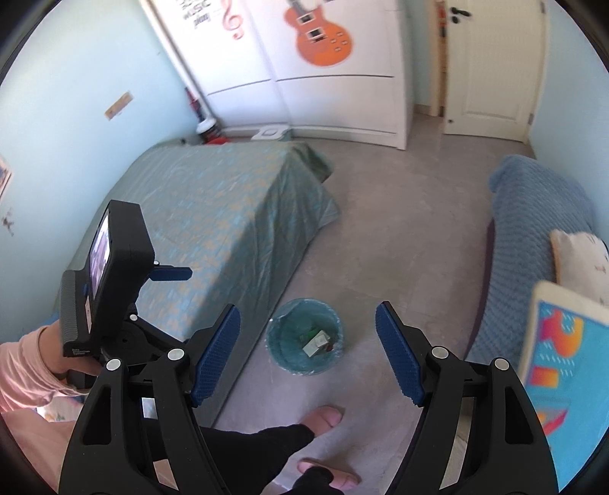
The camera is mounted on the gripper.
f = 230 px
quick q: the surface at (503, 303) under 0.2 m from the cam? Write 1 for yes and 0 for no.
0

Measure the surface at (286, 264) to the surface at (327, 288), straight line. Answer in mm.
The distance is about 208 mm.

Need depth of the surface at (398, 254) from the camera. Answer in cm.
Depth: 100.9 cm.

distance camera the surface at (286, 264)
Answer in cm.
It's 97.5 cm away.

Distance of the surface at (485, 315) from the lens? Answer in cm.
That's 58.1 cm.

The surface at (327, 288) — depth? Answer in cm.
Close to 101.6 cm.

